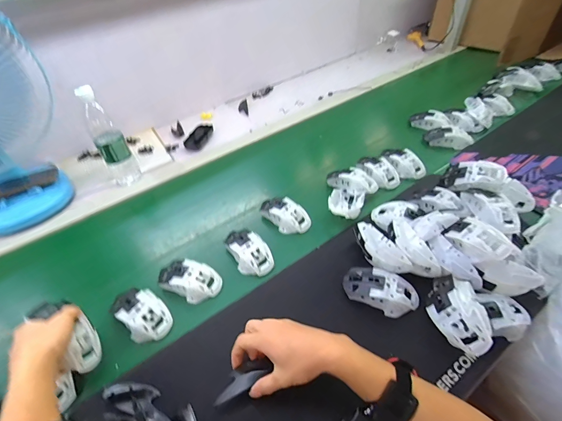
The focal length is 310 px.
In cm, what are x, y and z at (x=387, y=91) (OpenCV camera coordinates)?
(49.9, -55.8, 144.0)

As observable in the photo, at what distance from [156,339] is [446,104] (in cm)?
135.1

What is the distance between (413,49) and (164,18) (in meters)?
0.968

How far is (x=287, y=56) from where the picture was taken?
1.238 m

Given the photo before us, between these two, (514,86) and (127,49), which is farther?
(514,86)

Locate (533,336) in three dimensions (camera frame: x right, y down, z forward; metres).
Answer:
(0.404, 0.201, 0.492)

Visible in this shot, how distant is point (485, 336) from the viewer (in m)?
0.405

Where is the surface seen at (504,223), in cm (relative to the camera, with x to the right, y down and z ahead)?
(37.6, 2.2, 51.9)

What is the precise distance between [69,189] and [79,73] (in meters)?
0.314

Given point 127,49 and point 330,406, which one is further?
point 127,49

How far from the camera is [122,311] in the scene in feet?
1.614

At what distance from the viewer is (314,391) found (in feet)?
1.484

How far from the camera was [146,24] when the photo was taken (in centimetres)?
84.1

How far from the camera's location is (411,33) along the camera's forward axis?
1.476 m

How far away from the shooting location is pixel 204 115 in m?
0.982

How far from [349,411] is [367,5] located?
52.55 inches

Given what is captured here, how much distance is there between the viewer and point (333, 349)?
0.362m

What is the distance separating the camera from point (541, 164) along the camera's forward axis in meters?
0.742

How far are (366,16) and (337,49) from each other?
15.3 centimetres

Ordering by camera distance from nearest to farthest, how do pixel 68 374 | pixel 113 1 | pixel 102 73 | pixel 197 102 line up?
pixel 68 374, pixel 113 1, pixel 102 73, pixel 197 102

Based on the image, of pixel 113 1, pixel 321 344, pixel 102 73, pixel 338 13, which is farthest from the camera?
pixel 338 13

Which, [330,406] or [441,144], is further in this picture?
[441,144]

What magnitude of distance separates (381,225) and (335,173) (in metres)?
0.170
